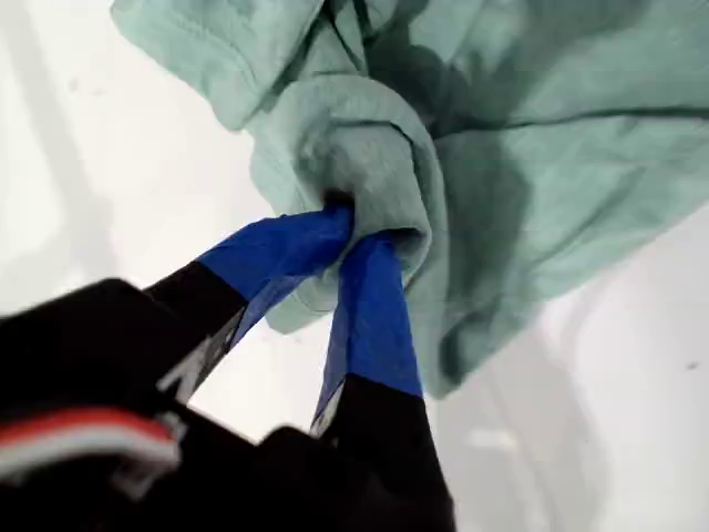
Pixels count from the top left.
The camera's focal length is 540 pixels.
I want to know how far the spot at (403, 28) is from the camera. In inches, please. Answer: 7.6 in
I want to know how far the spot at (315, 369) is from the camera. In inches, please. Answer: 12.3 in
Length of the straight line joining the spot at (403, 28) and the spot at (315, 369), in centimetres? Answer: 19.0 cm
